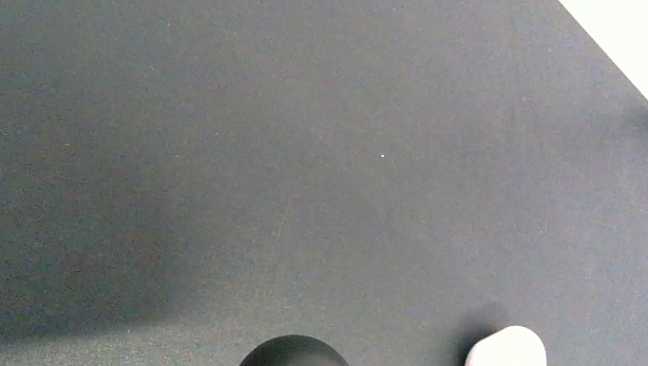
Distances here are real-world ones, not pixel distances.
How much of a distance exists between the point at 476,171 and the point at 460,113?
3.6 cm

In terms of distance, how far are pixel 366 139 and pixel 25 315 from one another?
149 mm

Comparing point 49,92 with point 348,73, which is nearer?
point 49,92

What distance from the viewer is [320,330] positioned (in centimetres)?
17.9

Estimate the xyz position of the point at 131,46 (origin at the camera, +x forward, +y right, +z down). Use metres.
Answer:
(0.135, -0.058, -0.041)

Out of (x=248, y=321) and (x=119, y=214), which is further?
(x=248, y=321)

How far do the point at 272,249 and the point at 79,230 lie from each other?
6.8cm

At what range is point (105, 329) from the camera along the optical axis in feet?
0.396

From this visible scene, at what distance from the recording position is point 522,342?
262 mm

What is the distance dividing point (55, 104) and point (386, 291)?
15.4 cm

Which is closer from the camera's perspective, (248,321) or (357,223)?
(248,321)

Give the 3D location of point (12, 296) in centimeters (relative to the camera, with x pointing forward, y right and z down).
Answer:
(10.6, -7.8, 2.8)

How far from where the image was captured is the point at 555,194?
367mm

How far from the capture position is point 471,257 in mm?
267

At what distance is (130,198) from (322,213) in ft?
0.260

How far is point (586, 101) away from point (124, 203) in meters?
0.431

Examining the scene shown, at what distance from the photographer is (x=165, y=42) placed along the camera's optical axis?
0.470 feet

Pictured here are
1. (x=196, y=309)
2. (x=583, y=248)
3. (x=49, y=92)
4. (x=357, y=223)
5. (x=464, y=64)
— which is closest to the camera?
(x=49, y=92)

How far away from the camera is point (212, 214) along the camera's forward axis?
0.490 feet

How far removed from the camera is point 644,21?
0.515 m

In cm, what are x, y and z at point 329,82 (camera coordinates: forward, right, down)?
(19.6, 0.2, -4.2)

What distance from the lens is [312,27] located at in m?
0.192

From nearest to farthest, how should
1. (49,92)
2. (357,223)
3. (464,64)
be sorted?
(49,92)
(357,223)
(464,64)
